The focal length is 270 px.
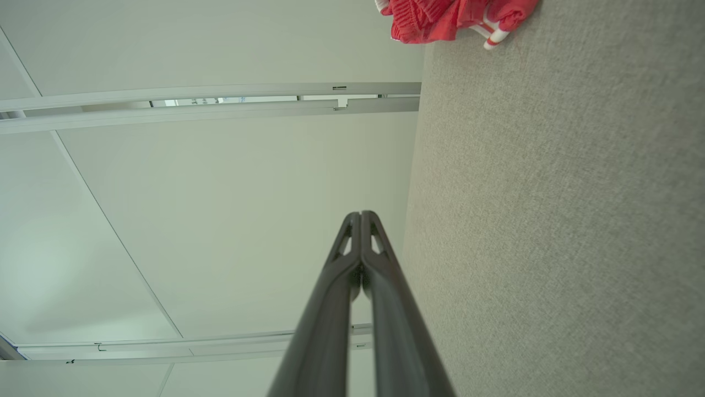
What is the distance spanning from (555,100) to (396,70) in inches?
23.60

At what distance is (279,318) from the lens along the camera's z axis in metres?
1.17

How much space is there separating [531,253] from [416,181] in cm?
26.4

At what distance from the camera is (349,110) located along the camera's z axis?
735mm

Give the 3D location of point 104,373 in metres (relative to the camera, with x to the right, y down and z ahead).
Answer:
(-1.092, 0.774, 1.128)

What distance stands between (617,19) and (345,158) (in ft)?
2.31

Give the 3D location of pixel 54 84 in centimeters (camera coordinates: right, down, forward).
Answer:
(-74.5, -28.1, 63.4)

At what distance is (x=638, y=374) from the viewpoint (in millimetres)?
126

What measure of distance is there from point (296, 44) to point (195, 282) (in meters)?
0.90

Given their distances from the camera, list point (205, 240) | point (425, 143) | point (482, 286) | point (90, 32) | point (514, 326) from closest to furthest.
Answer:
point (514, 326) → point (482, 286) → point (425, 143) → point (90, 32) → point (205, 240)

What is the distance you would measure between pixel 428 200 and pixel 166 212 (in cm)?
83.3

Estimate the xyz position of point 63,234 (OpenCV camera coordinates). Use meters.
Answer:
(-0.927, 0.120, 0.828)

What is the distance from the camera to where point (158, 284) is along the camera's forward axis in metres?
1.00

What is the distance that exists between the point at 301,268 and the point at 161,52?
2.537ft

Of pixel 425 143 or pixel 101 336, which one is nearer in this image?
pixel 425 143

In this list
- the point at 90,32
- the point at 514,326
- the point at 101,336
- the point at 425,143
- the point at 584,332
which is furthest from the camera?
the point at 101,336

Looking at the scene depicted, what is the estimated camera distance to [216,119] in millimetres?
705

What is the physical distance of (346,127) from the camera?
75.9cm

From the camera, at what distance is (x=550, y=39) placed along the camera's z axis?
0.16 metres

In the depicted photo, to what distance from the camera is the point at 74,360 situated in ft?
3.81

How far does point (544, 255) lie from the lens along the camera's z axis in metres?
0.17

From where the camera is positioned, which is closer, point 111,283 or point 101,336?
point 111,283

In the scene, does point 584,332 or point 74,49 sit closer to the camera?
point 584,332
